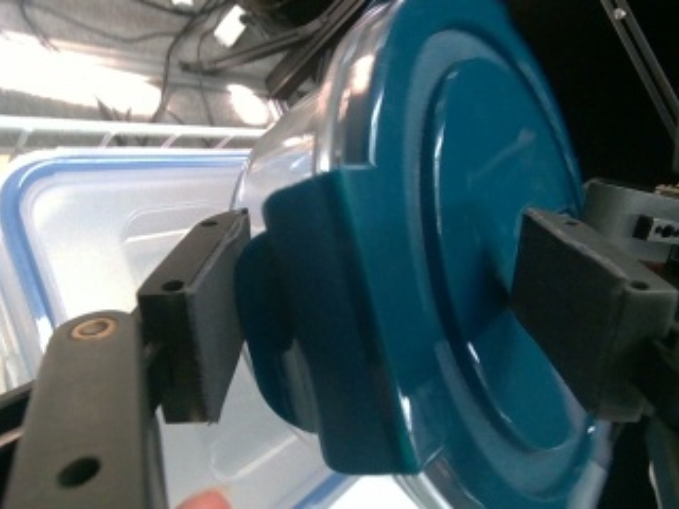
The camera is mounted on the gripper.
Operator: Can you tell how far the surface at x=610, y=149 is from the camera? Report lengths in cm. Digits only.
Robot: 93.2
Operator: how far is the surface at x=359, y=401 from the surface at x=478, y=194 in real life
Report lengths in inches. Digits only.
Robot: 3.0
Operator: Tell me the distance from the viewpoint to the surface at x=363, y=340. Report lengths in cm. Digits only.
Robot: 8.9
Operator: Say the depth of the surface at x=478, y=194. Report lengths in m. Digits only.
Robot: 0.138
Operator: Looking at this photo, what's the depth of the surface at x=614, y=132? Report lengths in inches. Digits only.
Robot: 36.5
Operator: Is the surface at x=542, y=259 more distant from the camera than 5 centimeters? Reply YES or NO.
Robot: YES.
